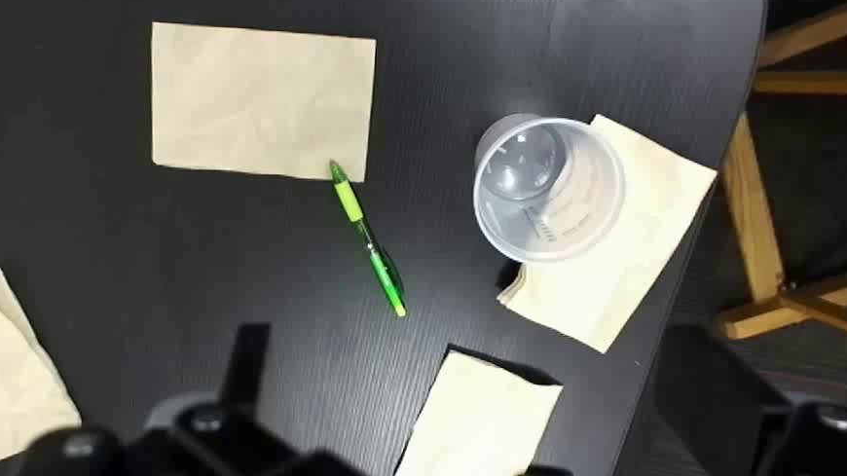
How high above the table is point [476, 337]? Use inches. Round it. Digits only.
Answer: 0
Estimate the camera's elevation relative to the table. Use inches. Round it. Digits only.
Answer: 22
